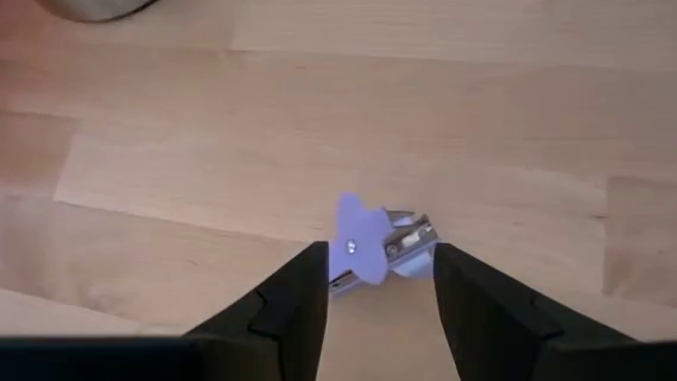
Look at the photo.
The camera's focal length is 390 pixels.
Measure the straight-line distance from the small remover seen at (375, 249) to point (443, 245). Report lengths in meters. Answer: 0.045 m
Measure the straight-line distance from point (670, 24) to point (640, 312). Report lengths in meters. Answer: 0.125 m
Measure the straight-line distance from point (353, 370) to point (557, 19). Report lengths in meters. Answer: 0.180 m
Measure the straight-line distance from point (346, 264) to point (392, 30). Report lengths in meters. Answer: 0.118 m
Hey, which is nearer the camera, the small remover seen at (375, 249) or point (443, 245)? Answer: Point (443, 245)
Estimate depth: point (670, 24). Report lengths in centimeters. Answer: 16.3 cm
